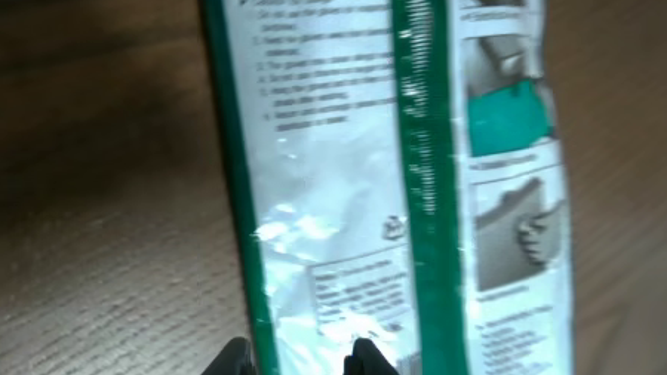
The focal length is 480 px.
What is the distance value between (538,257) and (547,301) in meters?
0.020

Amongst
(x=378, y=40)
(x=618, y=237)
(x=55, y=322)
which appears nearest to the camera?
(x=55, y=322)

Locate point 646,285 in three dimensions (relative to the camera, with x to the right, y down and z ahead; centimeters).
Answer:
(15.7, 4.9, 25.3)

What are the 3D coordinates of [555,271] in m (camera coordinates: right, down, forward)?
(0.084, 0.032, 0.190)

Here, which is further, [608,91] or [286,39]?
[608,91]

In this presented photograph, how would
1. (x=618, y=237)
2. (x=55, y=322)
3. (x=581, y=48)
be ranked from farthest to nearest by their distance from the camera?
(x=618, y=237) > (x=581, y=48) > (x=55, y=322)

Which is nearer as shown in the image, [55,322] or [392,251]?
[55,322]

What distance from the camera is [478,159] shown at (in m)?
0.165

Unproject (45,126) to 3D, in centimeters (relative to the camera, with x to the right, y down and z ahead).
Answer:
(-7.4, -1.6, 11.7)

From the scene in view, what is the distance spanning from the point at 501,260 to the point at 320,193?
0.073 meters

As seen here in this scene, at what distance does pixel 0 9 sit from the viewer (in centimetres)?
11.1

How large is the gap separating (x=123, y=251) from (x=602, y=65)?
21.1 centimetres

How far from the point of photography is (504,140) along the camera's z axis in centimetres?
16.9

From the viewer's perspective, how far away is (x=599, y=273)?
23.3 cm

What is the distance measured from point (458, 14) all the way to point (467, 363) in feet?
0.389

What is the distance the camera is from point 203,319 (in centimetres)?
14.2

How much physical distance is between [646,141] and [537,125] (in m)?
0.103

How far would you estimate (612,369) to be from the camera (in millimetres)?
246

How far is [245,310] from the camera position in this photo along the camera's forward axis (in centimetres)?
14.8

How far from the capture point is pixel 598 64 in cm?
22.0

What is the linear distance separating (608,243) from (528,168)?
0.297 ft

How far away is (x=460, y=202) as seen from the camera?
16.5cm

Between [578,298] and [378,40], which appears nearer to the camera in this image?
[378,40]
